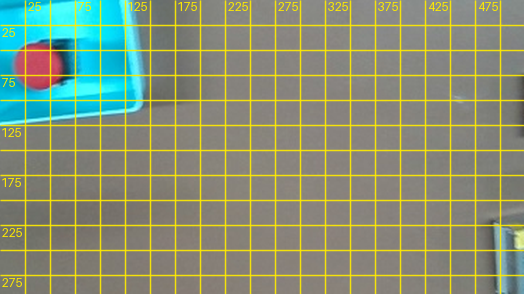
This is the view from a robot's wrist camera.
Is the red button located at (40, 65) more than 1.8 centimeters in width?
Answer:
Yes.
